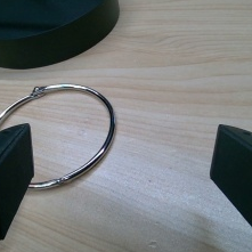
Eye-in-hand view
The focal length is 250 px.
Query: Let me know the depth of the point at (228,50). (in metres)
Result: 0.196
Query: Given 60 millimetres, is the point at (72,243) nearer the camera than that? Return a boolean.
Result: false
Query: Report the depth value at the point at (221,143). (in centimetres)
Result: 9.4
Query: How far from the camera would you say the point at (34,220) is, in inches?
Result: 5.0
